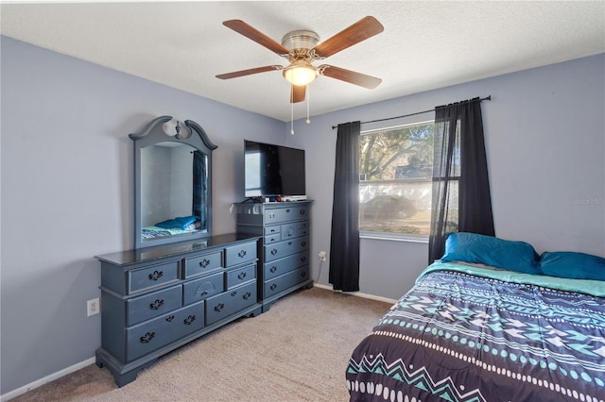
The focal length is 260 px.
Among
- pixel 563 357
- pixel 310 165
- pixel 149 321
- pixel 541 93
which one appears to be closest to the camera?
pixel 563 357

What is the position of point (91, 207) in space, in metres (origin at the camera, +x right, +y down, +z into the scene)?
(-1.75, 0.05, 2.17)

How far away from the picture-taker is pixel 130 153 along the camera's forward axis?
242 cm

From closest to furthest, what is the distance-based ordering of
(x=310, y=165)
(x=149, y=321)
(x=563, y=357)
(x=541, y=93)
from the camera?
(x=563, y=357) < (x=149, y=321) < (x=541, y=93) < (x=310, y=165)

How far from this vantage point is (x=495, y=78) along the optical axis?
2.60 m

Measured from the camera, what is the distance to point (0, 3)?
1523 mm

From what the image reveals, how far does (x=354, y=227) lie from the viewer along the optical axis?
3424mm

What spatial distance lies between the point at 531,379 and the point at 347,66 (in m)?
2.36

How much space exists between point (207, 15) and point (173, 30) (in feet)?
1.06

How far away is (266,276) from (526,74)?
3.33 meters

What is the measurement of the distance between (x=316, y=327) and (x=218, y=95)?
2.74 m

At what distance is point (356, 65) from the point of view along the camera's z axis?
2.33 metres

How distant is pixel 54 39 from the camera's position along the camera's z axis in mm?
1854

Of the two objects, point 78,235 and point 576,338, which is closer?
point 576,338

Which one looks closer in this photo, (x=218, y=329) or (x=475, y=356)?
(x=475, y=356)

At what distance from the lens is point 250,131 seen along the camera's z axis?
11.8 ft

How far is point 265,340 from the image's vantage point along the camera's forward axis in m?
2.43

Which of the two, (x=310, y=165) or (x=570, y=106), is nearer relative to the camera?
(x=570, y=106)

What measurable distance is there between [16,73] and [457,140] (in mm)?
3745

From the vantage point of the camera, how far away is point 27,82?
1.89 meters

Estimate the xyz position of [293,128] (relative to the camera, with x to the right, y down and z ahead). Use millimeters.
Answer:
(-141, -1138, 4137)

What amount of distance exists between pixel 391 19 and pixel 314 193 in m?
2.43

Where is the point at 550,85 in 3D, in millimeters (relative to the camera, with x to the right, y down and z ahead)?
(2236, -1043, 2369)
